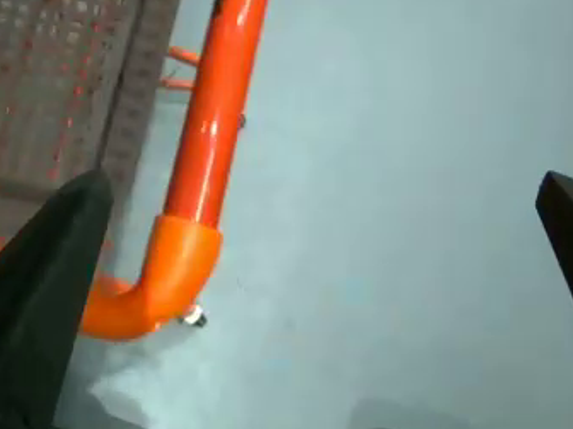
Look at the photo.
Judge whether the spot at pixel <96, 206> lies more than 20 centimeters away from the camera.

no

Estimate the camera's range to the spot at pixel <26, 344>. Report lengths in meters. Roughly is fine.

about 0.08 meters

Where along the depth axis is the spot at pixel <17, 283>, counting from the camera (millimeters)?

about 82 millimeters

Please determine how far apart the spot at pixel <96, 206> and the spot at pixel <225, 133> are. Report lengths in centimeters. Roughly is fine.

about 14 centimeters

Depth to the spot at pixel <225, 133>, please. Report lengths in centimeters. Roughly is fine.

about 24 centimeters

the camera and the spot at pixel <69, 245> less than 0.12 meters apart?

yes

